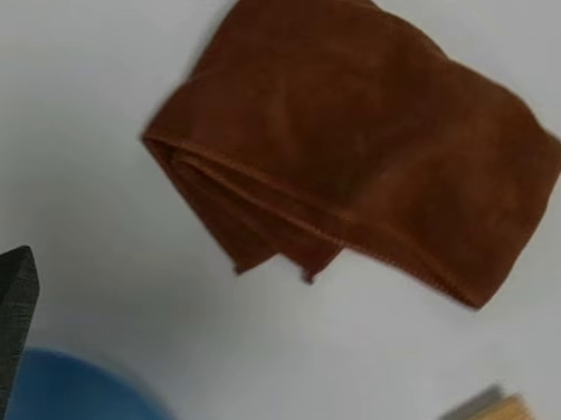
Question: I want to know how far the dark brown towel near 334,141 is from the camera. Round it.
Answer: 0.37 m

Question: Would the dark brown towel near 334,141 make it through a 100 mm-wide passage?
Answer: No

